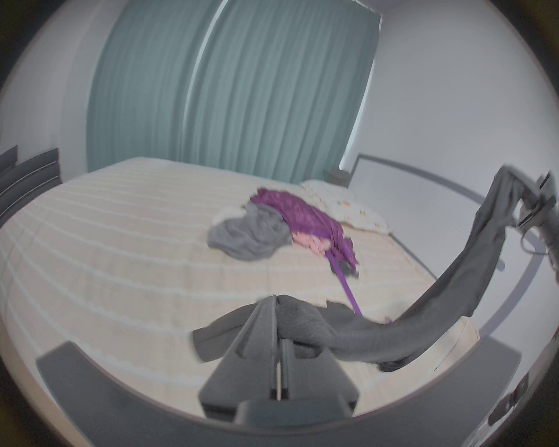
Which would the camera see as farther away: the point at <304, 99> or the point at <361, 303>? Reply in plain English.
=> Measured from the camera, the farther of the point at <304, 99> and the point at <361, 303> is the point at <304, 99>.
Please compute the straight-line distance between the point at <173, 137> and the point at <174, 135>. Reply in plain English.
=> Straight-line distance, the point at <173, 137> to the point at <174, 135>: 0.8 inches.
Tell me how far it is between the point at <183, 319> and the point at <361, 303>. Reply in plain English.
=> The point at <183, 319> and the point at <361, 303> are 15.9 inches apart.
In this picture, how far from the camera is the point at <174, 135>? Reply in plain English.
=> The distance between the camera and the point at <174, 135> comes out to 46.9 inches.
